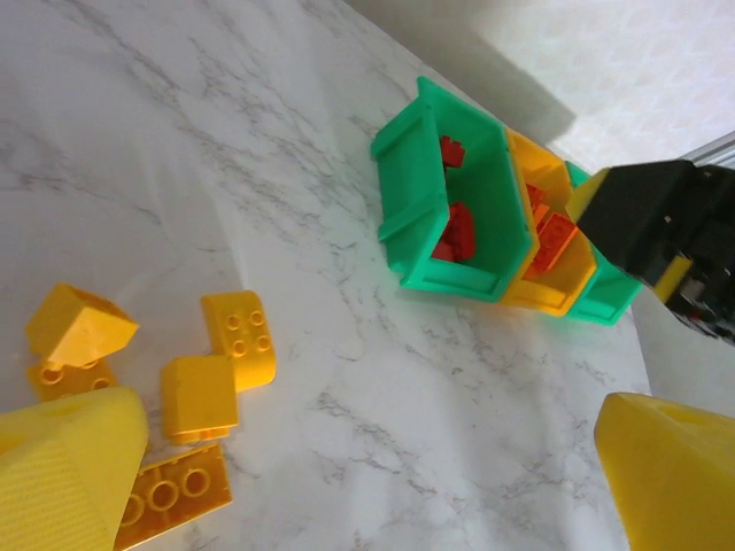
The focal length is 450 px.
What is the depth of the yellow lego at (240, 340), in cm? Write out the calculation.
Actual size ≈ 6.0 cm
Edge pixels: (229, 293), (252, 387)
Size in the image = √((252 − 229)² + (387 − 293)²) = 97 px
Distance from the camera = focal length × actual size ÷ size in the image = 450 × 6.0 ÷ 97 = 27.8 cm
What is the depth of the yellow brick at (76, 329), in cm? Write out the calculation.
Actual size ≈ 3.9 cm
Edge pixels: (41, 305), (110, 353)
Size in the image = √((110 − 41)² + (353 − 305)²) = 84 px
Distance from the camera = focal length × actual size ÷ size in the image = 450 × 3.9 ÷ 84 = 20.9 cm
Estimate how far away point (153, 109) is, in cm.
31.0
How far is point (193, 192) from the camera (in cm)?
30.8
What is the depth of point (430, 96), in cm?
39.2
